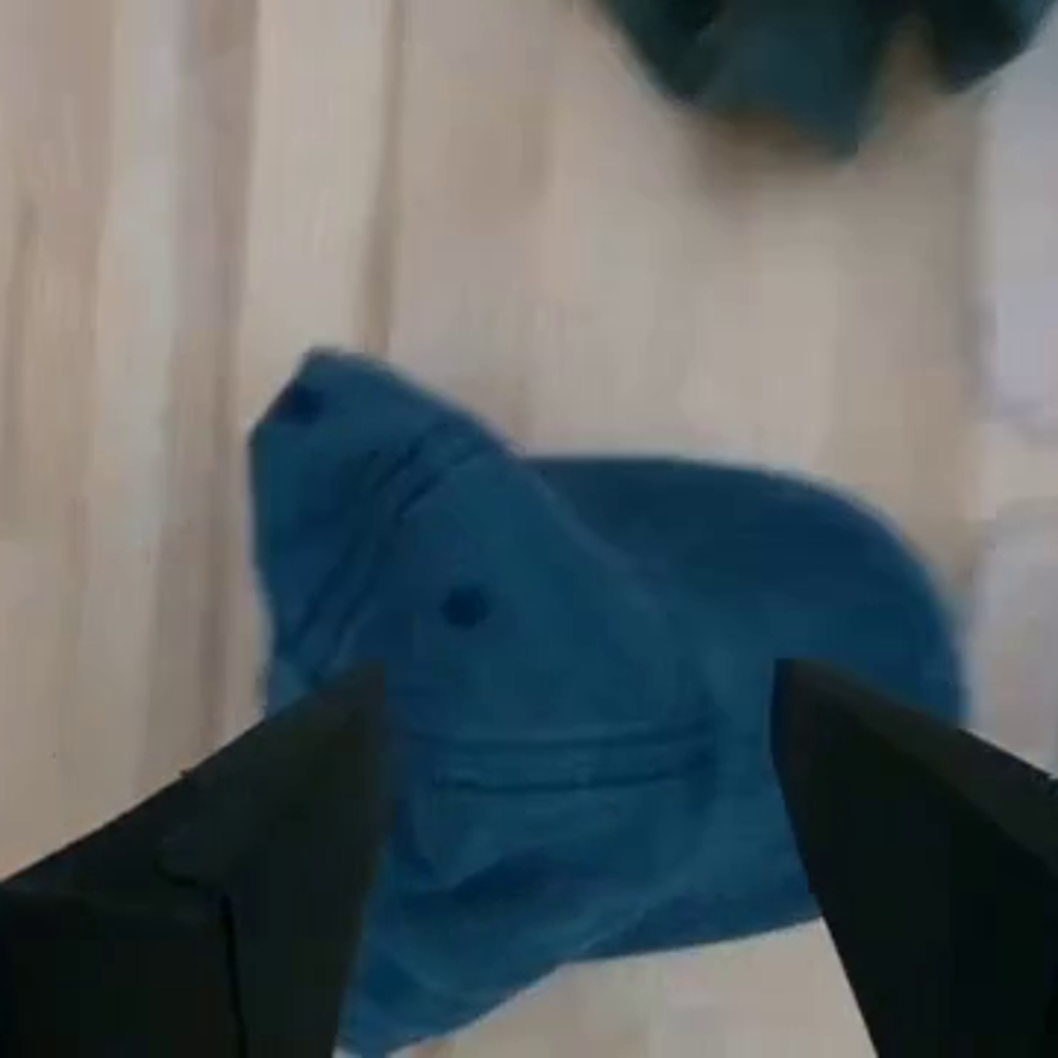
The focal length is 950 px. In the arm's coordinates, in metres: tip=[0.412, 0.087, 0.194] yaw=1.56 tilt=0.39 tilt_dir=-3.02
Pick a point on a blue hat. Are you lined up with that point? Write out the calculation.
Blue hat: at (580, 598)
Going straight down, the gripper lands at: (557, 625)
Error right in the image ~ 0.005 m
Error up in the image ~ 0.007 m
Image right, in the arm's axes = (cos(yaw), sin(yaw)) = (cos(1.56), sin(1.56)) = (0.011, 1.000)
Image up, in the arm's axes = (-sin(yaw), cos(yaw)) = (-1.000, 0.011)
Move = error right * image right + error up * image up = 0.005 * (0.011, 1.000) + 0.007 * (-1.000, 0.011) = (-0.007, 0.005) m
Target = tip + move = (0.412, 0.087) + (-0.007, 0.005) = (0.405, 0.092) m
Length of the move = sqrt((-0.007)**2 + 0.005**2) = 0.009 m
Lined up (within 0.02 m)? 0.009 < 0.02, so yes
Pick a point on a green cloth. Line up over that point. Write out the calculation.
Green cloth: at (750, 57)
Going straight down, the gripper lands at: (557, 625)
Error right in the image ~ 0.053 m
Error up in the image ~ 0.155 m
Image right, in the arm's axes = (cos(yaw), sin(yaw)) = (cos(1.56), sin(1.56)) = (0.011, 1.000)
Image up, in the arm's axes = (-sin(yaw), cos(yaw)) = (-1.000, 0.011)
Move = error right * image right + error up * image up = 0.053 * (0.011, 1.000) + 0.155 * (-1.000, 0.011) = (-0.154, 0.055) m
Target = tip + move = (0.412, 0.087) + (-0.154, 0.055) = (0.258, 0.142) m
Length of the move = sqrt((-0.154)**2 + 0.055**2) = 0.164 m
Lined up before moving (within 0.02 m)? 0.164 >= 0.02, so no
